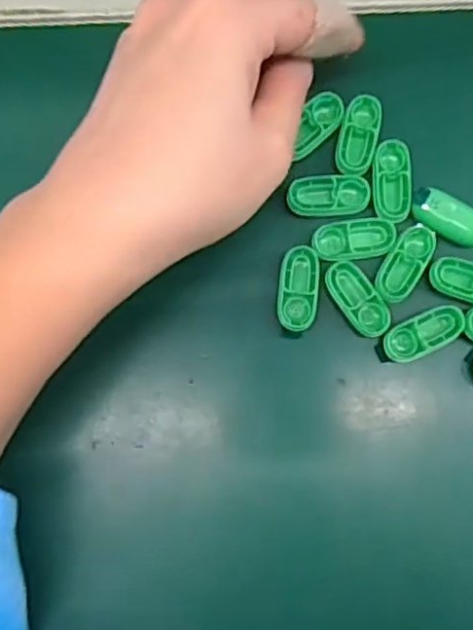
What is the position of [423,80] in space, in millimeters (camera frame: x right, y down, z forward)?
(85, -106, 295)

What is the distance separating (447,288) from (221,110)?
0.125 meters

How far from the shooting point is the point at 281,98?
22.7 centimetres

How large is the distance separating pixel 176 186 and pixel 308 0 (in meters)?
0.084

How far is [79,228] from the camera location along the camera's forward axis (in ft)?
0.616

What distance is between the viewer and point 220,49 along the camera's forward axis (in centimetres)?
19.5

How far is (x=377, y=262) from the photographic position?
0.893 feet

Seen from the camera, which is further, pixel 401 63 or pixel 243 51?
pixel 401 63

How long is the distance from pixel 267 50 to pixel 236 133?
2.9cm

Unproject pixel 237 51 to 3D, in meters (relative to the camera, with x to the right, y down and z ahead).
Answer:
(0.001, -0.078, 0.198)

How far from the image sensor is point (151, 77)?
7.83 inches

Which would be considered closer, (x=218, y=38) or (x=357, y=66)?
(x=218, y=38)

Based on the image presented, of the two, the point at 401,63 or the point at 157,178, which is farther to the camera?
the point at 401,63

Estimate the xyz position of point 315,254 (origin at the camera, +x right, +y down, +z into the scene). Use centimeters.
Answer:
(3.3, -2.5, 26.7)

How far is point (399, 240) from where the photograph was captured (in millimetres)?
267

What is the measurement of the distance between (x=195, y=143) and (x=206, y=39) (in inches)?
1.20

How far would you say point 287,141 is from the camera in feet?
0.720

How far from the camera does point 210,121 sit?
19.8 centimetres

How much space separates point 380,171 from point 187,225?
10.7 centimetres

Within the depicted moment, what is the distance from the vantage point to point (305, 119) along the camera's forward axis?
27.6 cm

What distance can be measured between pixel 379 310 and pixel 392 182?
5.5 cm
